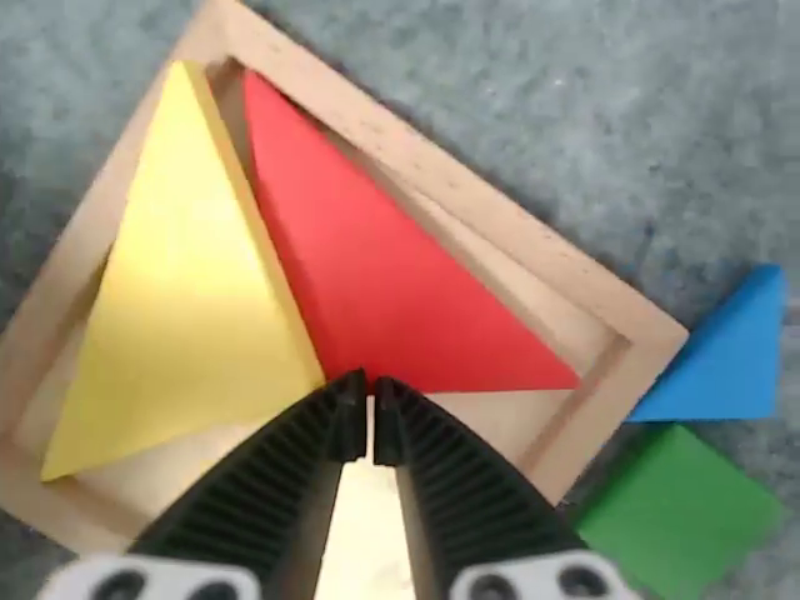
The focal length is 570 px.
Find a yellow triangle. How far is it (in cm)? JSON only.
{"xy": [198, 344], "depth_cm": 12.1}
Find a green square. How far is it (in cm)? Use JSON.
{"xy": [681, 515], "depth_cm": 13.0}
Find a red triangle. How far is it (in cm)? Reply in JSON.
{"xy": [390, 306], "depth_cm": 12.5}
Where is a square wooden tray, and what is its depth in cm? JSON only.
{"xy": [604, 328], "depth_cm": 12.8}
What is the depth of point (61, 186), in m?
0.127
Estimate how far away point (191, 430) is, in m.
0.125
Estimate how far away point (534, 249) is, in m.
0.120
